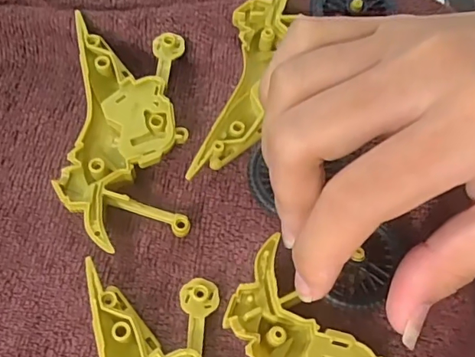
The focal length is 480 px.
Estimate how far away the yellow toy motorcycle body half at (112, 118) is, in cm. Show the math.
Edges: (102, 37), (105, 252)
Physical span ≈ 9.0 cm
Apparent span = √((105 - 102)² + (252 - 37)²) = 215 px
Depth = focal length · physical span / apparent span = 480 · 9.0 / 215 = 20.1 cm
